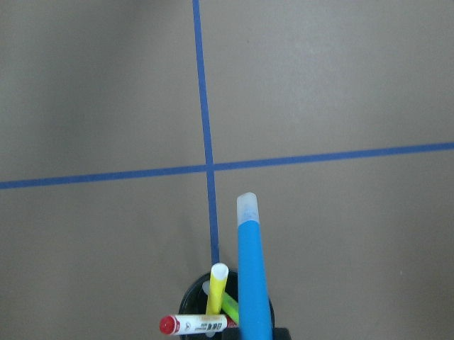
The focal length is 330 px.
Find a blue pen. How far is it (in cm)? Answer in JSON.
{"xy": [252, 292], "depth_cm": 15.6}
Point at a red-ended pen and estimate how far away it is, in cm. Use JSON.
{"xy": [183, 324], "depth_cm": 26.2}
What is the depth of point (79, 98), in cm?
47.4
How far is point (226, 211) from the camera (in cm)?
42.5
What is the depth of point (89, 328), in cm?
39.2
